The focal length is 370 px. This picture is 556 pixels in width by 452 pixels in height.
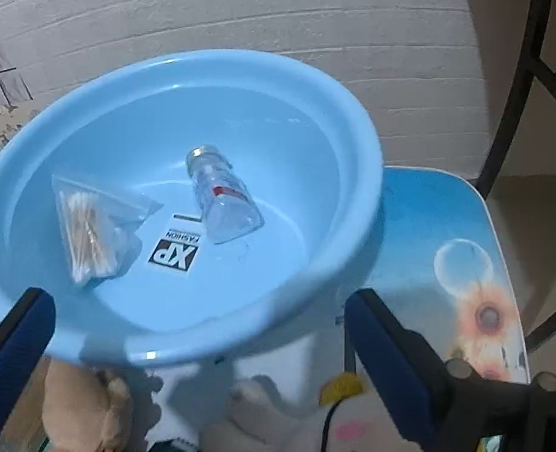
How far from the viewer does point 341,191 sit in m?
0.198

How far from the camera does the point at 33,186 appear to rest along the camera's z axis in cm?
22.6

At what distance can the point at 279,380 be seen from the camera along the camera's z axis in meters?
0.205

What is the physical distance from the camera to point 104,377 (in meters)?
0.175

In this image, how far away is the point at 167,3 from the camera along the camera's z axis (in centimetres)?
54.1

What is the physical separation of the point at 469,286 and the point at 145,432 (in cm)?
22.8

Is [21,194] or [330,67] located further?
[330,67]

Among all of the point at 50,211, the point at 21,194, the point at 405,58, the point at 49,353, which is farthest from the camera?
the point at 405,58

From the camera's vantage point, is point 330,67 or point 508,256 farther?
point 508,256

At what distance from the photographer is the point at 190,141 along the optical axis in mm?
301

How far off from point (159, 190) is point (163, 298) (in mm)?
106

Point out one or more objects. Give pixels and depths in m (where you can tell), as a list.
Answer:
- light blue basin [143,350]: 0.120 m
- clear glass bottle [225,200]
- tan plush bear [79,441]: 0.142 m

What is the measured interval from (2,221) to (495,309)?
13.17 inches

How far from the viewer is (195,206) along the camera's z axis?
0.291 m

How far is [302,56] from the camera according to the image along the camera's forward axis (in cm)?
64.1

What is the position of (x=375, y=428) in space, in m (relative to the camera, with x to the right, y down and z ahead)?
(0.044, 0.083, 0.133)

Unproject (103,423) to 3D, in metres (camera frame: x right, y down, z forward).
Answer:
(-0.081, 0.102, 0.150)

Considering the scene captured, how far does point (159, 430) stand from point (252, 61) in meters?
0.262
